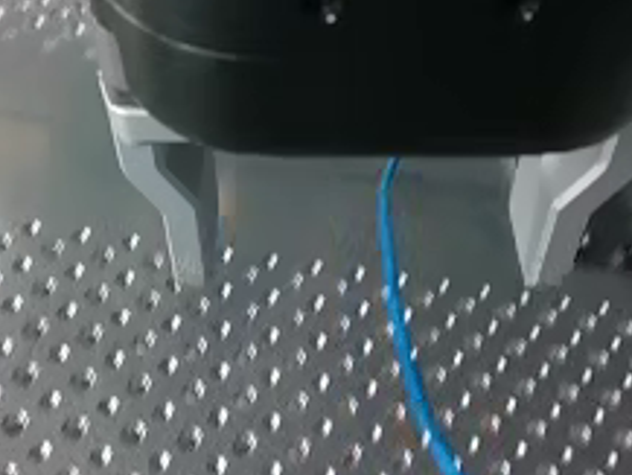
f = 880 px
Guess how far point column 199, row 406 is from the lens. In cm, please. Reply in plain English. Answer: I'd estimate 32.8 cm.
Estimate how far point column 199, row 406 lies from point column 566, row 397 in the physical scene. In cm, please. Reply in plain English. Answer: ~15.9 cm
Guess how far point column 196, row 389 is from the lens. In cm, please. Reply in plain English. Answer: It's 33.1 cm away.
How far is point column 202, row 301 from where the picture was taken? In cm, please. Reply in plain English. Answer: The camera is 35.8 cm from point column 202, row 301.
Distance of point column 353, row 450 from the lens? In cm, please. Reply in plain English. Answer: It's 33.4 cm away.
